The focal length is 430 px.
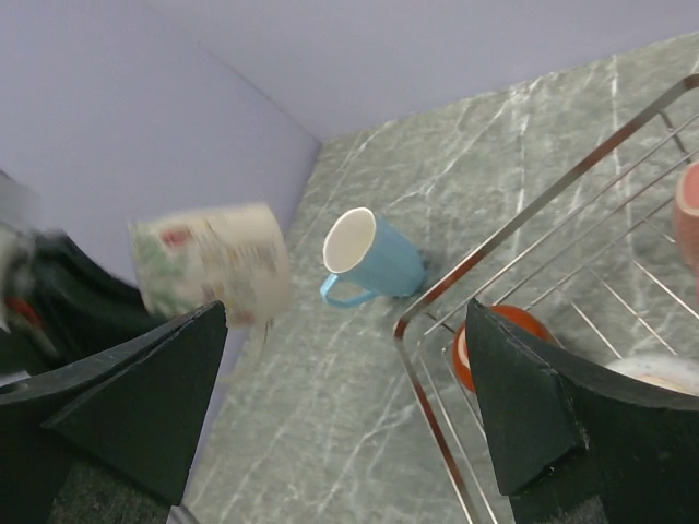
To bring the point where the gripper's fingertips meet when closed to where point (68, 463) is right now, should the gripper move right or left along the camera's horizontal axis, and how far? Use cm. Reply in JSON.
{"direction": "left", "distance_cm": 4.3}

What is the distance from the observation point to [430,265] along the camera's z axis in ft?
1.766

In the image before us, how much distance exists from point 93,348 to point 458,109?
55.1 centimetres

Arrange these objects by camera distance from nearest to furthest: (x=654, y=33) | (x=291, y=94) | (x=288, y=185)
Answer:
1. (x=654, y=33)
2. (x=291, y=94)
3. (x=288, y=185)

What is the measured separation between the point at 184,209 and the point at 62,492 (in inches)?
27.55

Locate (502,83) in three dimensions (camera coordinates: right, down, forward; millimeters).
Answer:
(197, -239, 578)

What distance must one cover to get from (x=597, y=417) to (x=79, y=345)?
0.946ft

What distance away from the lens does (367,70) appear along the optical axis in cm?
65.7

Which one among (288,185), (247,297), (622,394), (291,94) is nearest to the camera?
(622,394)

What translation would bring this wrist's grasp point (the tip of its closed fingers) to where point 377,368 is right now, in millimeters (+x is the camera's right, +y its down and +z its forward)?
(30, 115, 379)

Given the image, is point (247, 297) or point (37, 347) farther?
point (247, 297)

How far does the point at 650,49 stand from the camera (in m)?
0.452

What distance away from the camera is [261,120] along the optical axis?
0.811m

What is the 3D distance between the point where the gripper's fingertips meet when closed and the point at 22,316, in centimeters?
19.7

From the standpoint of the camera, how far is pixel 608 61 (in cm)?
48.0

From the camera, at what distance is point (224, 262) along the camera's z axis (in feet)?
1.046

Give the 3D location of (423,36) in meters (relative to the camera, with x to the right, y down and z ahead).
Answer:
(0.086, -0.292, 0.559)

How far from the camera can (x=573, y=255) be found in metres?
0.415

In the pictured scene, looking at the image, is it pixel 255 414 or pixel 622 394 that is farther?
pixel 255 414

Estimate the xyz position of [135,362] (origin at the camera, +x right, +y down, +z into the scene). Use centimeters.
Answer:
(-4.8, 2.2, 9.2)

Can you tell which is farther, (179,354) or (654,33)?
(654,33)

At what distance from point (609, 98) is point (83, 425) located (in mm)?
540

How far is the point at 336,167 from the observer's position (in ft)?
2.616

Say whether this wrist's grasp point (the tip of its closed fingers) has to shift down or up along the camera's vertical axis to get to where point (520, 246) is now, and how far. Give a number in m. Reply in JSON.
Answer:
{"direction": "up", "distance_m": 0.033}

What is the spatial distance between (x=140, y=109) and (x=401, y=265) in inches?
19.45

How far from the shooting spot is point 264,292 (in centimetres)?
33.7

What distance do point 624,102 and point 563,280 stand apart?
205 millimetres
